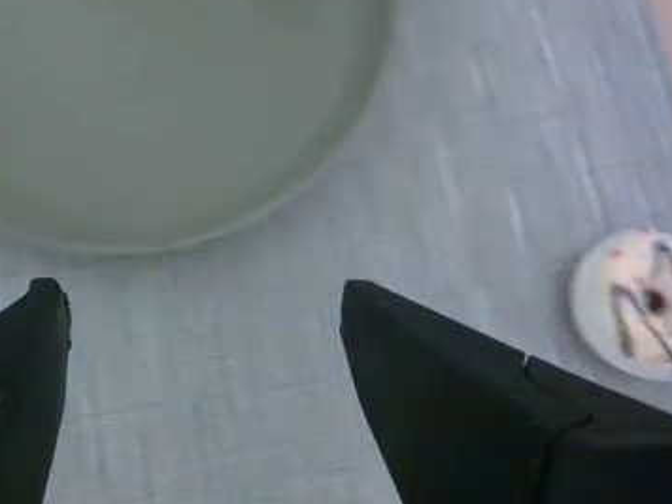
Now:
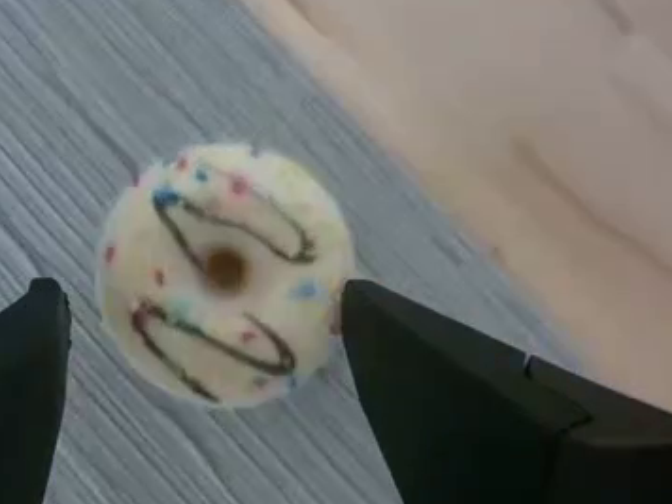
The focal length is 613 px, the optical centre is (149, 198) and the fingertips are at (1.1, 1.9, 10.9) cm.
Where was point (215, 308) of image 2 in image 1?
[649, 313]
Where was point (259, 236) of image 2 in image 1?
out of view
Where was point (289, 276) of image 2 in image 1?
out of view
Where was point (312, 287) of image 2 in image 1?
out of view
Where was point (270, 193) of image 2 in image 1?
out of view
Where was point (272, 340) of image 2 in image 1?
out of view
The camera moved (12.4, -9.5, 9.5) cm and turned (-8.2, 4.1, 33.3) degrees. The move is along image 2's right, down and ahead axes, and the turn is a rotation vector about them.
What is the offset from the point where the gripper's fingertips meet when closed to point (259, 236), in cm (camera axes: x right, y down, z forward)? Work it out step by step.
In image 1: out of view, so can't triangulate
Depth ≈ 11.2 cm
Right of the camera = (x − centre x) × depth / focal length = (259 − 149) × 11.2 / 613 = 2.0 cm
Down from the camera = (y − centre y) × depth / focal length = (236 − 198) × 11.2 / 613 = 0.7 cm
Offset = (right, down, depth) − fingertips = (2.0, 0.7, 11.2) − (1.1, 1.9, 10.9) = (0.9, -1.2, 0.3) cm
If I closed now, would that point be between the fingertips? maybe
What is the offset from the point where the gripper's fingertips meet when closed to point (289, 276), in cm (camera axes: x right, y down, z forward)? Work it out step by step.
In image 1: out of view, so can't triangulate
Depth ≈ 11.2 cm
Right of the camera = (x − centre x) × depth / focal length = (289 − 149) × 11.2 / 613 = 2.6 cm
Down from the camera = (y − centre y) × depth / focal length = (276 − 198) × 11.2 / 613 = 1.4 cm
Offset = (right, down, depth) − fingertips = (2.6, 1.4, 11.2) − (1.1, 1.9, 10.9) = (1.5, -0.5, 0.3) cm
If I closed now, would that point be between the fingertips? yes
